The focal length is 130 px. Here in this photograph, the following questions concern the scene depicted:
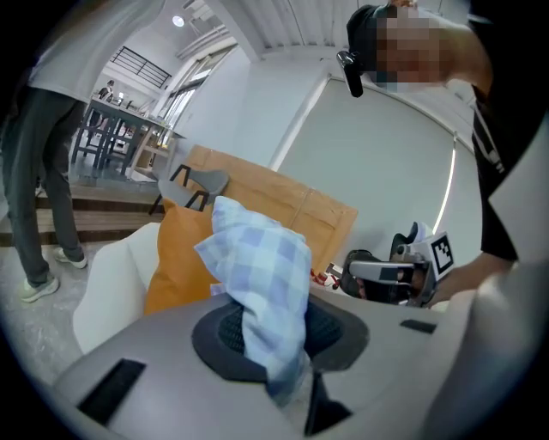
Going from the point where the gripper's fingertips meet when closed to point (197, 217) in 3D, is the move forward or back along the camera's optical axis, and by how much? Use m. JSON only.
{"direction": "forward", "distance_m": 0.300}

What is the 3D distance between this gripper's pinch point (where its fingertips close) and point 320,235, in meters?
0.93

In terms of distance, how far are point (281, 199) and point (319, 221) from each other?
13.88 inches

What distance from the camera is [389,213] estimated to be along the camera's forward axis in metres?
0.97

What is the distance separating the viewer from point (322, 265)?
96.6cm

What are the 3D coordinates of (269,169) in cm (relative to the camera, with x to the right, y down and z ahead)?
(-5.6, -44.7, 110.6)

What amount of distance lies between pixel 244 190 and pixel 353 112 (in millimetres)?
1447

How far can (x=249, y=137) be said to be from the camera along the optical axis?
1.21 meters

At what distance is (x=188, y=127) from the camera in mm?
1624

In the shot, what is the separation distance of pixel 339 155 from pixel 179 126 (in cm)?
270.6

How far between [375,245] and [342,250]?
0.32 metres

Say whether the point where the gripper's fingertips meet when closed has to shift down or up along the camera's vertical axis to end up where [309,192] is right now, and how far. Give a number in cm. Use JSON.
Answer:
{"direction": "up", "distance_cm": 27.7}

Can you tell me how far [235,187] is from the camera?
3.926 feet

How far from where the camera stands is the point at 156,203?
104.9cm

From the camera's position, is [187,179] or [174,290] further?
[187,179]

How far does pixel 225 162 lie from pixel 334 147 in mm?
1131

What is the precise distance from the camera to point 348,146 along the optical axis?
1.07 meters

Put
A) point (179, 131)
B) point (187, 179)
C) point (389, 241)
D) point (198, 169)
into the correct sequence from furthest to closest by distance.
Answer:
point (179, 131) > point (198, 169) > point (187, 179) > point (389, 241)

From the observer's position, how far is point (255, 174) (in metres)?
1.14

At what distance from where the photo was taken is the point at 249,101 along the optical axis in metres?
1.24

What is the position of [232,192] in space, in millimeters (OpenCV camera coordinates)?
(-429, -272, 1206)

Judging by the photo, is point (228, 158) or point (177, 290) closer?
point (177, 290)

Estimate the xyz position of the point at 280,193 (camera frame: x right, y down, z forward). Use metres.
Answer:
(0.041, -0.220, 1.070)

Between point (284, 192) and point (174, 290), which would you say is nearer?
point (174, 290)

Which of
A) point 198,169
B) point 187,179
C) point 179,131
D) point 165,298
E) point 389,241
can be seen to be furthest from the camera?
point 179,131

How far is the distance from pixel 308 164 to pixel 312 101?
0.80m

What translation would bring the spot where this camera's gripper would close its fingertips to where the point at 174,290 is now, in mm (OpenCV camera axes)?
(-298, 149, 176)
